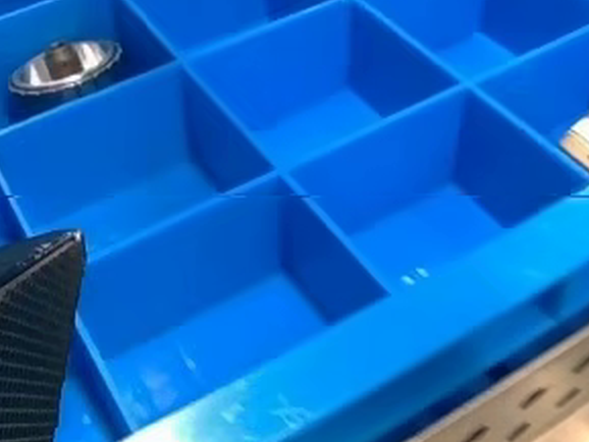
How long would a straight line from the spot at (371, 200) to the spot at (210, 92) be?
Options: 5.2 centimeters | 3.1 centimeters
Answer: 5.2 centimeters
Tell me the distance from the viewpoint to the spot at (137, 257).
Options: 12.3 centimeters | 39.8 centimeters | 18.2 centimeters | 26.9 centimeters
Answer: 18.2 centimeters
The spot at (314, 353) closer than the spot at (371, 200)?
Options: No | Yes
Answer: Yes
The spot at (137, 257) and the spot at (543, 161): distance?
Options: 9.9 centimeters | 19.6 centimeters | 5.0 centimeters
Answer: 9.9 centimeters
